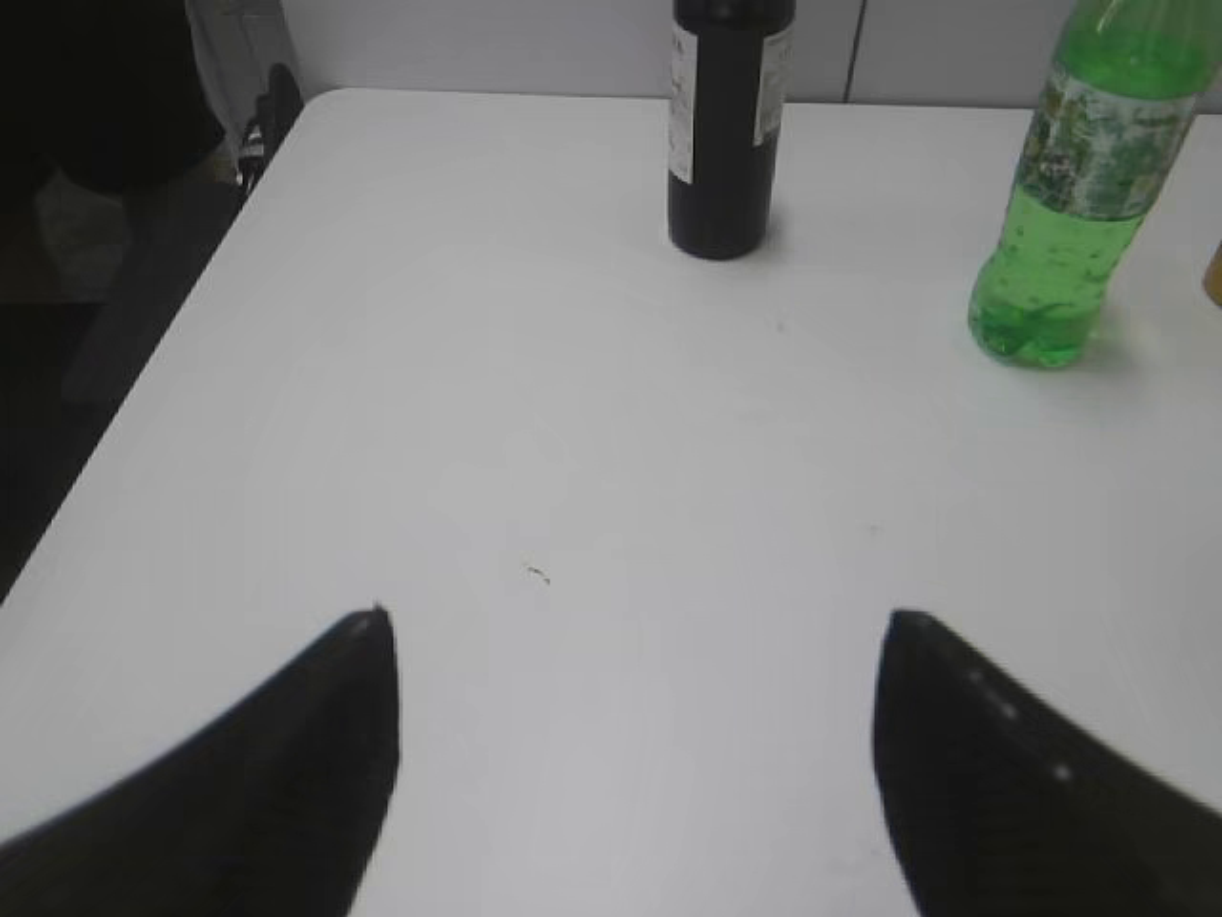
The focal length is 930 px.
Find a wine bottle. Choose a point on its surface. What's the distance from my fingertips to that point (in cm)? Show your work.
Where the fingertips would meet: pixel (633, 685), depth ≈ 12.0 cm
Wine bottle: pixel (732, 42), depth ≈ 43.2 cm
Ahead = object depth - fingertip depth = 43.2 - 12.0 = 31.2 cm
Right of the fingertips ≈ 5.1 cm
Down from the fingertips ≈ -21.1 cm
Total distance = √(ahead² + right² + down²) = √(31.2² + 5.1² + (-21.1)²) = 38.0 cm
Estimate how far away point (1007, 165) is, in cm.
60.6
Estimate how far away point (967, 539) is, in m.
0.401
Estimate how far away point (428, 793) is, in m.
0.322
